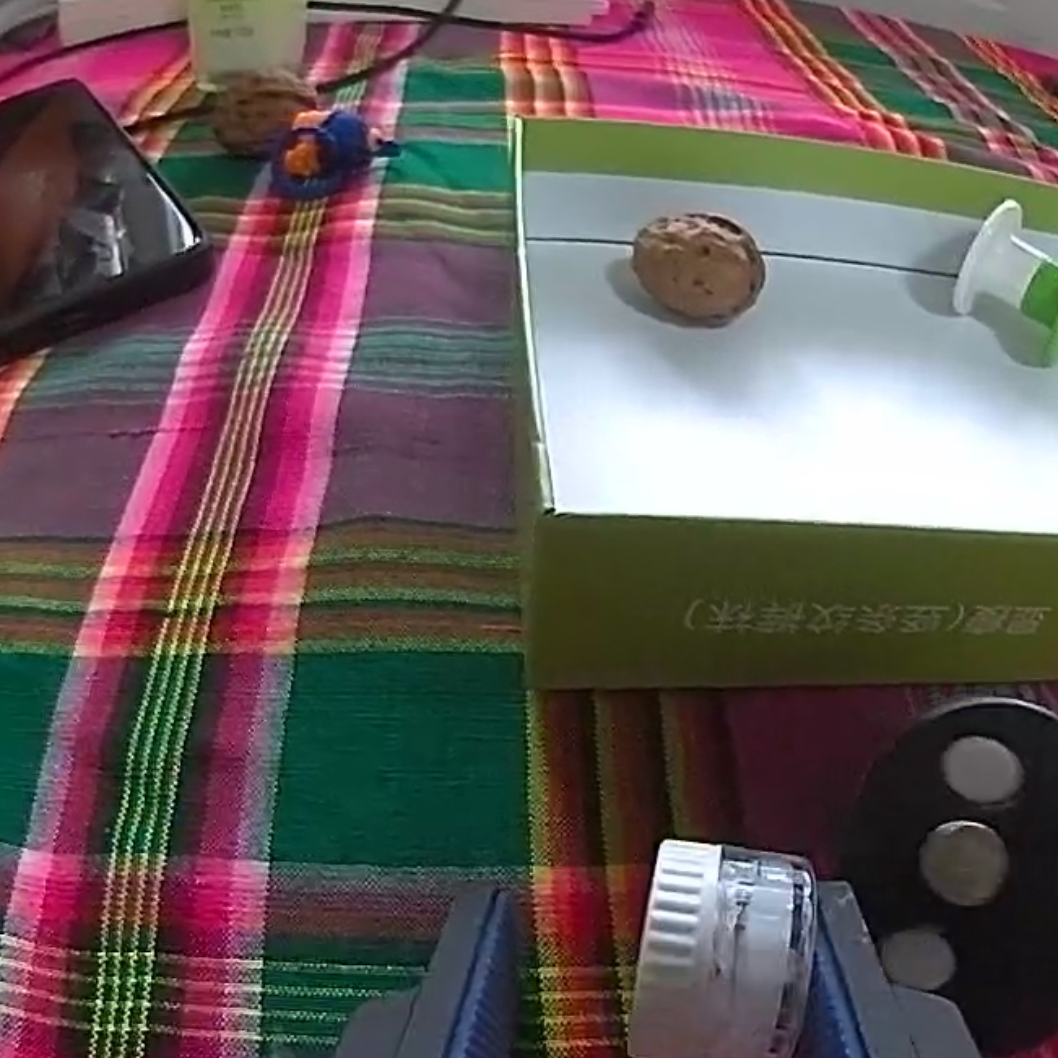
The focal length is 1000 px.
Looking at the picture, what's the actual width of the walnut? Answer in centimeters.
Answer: 3.0 cm
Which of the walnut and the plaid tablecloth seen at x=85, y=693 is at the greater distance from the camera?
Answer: the walnut
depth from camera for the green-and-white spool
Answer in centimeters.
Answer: 22.6 cm
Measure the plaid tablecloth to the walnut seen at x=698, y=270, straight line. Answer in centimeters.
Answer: 15.0 cm
